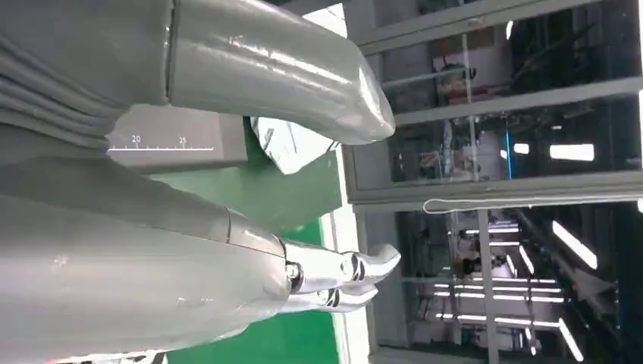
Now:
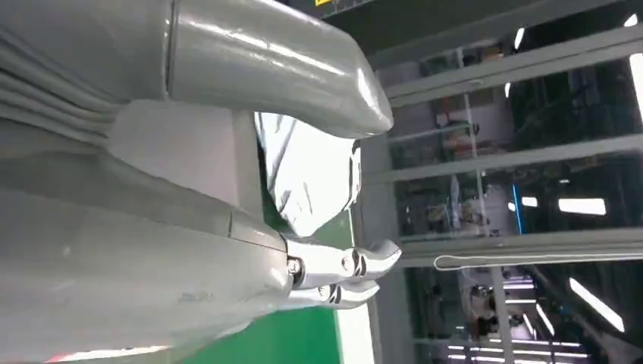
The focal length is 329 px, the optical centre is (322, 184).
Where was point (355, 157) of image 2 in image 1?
hidden
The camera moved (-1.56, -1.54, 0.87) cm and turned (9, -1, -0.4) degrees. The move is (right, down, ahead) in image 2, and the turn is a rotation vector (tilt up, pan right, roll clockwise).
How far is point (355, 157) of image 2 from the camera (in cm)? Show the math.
In image 1: hidden, so can't triangulate
Estimated depth ≈ 66.0 cm
